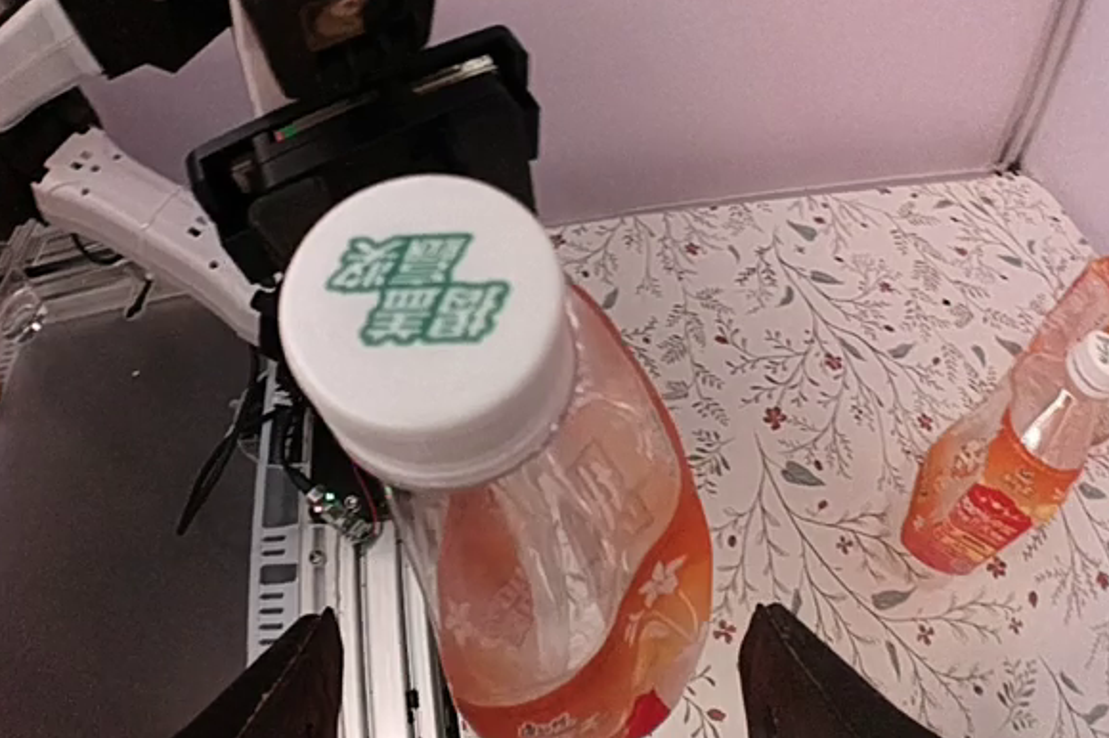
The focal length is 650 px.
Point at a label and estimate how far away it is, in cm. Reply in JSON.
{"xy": [425, 306], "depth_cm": 6.0}
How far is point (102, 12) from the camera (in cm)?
19.9
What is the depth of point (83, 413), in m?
0.50
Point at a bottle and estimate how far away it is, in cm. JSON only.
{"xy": [467, 373], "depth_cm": 5.6}
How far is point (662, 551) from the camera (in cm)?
9.7
